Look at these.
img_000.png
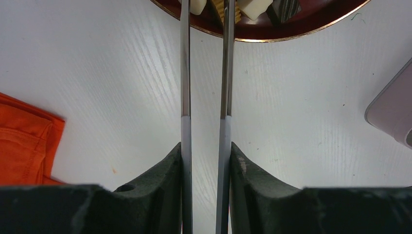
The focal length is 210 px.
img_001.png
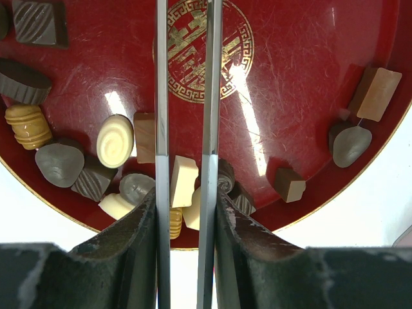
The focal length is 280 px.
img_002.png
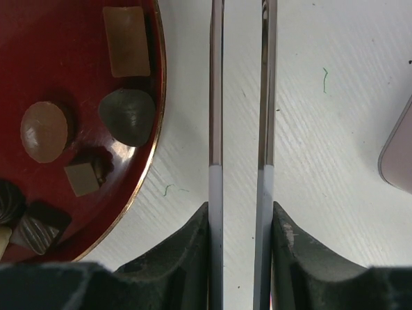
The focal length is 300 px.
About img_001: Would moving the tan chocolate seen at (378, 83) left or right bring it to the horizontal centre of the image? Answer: Left.
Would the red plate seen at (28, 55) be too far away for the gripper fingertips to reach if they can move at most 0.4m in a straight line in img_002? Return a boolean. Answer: False
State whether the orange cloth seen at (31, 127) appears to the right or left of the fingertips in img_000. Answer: Left.
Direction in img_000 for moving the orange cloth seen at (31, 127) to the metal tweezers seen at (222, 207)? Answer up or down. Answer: Down.
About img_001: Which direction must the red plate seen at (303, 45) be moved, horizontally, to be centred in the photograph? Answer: Left.
